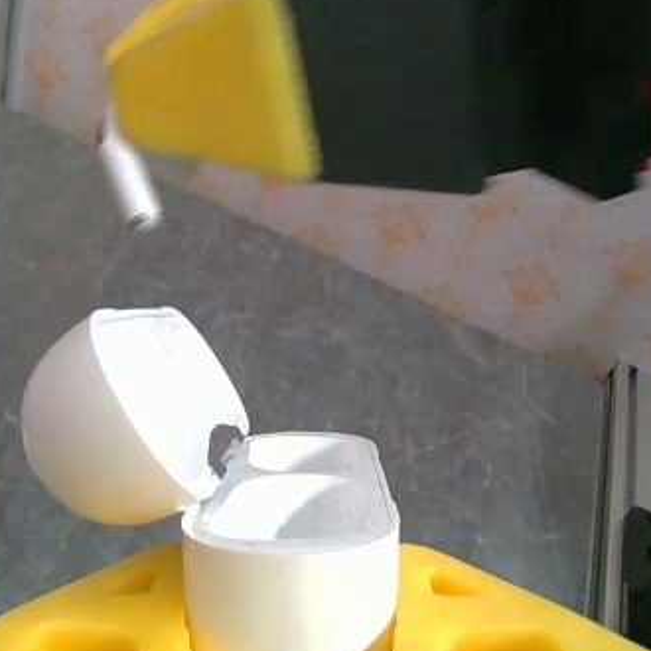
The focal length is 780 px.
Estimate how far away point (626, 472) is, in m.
0.598
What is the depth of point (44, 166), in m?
0.739
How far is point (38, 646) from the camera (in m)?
0.068
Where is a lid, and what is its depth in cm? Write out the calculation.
Pixel: (123, 415)
Edge pixels: (69, 330), (186, 506)
Apparent size = √((186 − 69)² + (506 − 330)²) = 211 px
True size ≈ 2.0 cm
Depth = focal length × true size ÷ apparent size = 780 × 2.0 ÷ 211 = 7.4 cm
